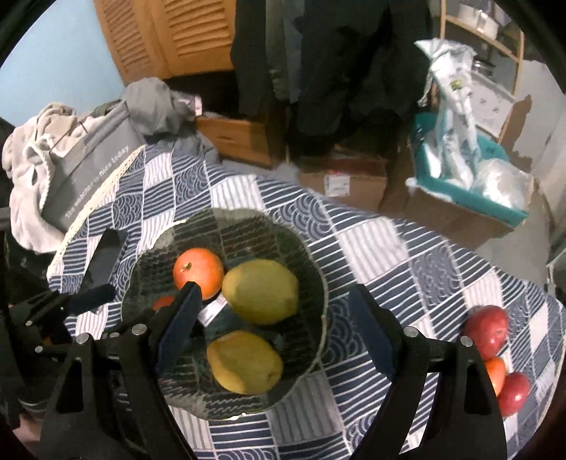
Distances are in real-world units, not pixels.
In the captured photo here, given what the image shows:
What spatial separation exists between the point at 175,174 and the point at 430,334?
1.557 ft

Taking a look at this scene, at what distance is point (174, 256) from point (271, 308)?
0.594 feet

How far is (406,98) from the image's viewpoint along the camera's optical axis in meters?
0.360

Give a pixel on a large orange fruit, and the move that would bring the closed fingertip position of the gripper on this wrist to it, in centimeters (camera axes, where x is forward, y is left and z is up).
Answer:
(200, 267), offset (10.3, 8.3, -0.7)

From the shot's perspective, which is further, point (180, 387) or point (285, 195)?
point (285, 195)

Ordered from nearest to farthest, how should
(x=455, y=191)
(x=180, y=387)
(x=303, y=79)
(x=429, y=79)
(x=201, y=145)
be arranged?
(x=180, y=387) → (x=429, y=79) → (x=455, y=191) → (x=303, y=79) → (x=201, y=145)

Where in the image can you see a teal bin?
[469, 195]

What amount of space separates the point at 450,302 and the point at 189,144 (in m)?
0.891

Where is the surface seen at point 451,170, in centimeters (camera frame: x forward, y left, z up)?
(36.3, -40.7, 13.3)

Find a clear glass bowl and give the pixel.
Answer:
(311, 269)

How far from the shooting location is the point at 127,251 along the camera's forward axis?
311mm

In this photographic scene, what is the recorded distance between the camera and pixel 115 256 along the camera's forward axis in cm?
30.1

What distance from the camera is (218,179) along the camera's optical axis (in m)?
0.333

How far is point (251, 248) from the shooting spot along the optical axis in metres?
0.285

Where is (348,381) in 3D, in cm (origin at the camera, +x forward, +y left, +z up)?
(16.8, -7.4, -15.0)

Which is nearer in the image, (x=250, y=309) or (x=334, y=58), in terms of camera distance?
(x=250, y=309)

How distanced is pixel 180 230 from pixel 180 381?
21.1 centimetres

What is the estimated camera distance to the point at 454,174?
0.359m

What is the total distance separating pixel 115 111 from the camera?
1.161 ft

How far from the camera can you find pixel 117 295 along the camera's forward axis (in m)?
0.267
